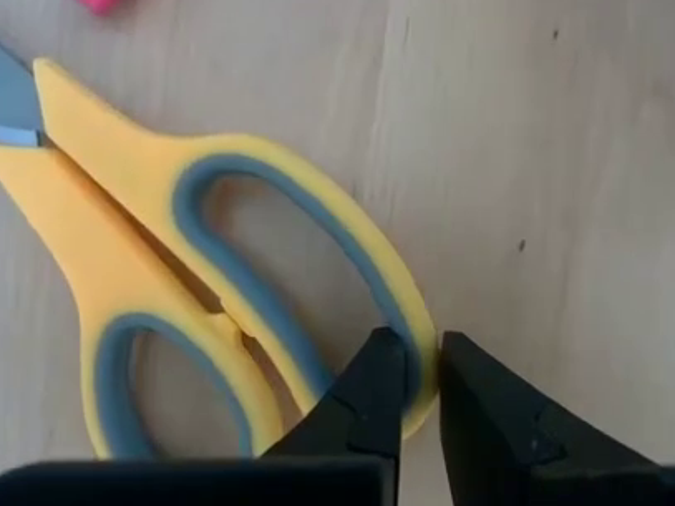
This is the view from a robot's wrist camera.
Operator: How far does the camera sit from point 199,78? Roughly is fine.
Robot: approx. 0.12 m
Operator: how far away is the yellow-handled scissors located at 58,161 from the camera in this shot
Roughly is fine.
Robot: approx. 0.11 m
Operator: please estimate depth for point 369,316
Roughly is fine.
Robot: approx. 0.12 m
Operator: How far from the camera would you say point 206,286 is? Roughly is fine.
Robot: approx. 0.12 m
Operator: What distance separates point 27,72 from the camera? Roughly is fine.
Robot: approx. 0.12 m
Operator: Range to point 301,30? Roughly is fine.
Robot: approx. 0.12 m
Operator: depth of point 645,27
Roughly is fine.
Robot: approx. 0.11 m
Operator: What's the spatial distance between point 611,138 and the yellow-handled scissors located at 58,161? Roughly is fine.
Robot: approx. 0.12 m
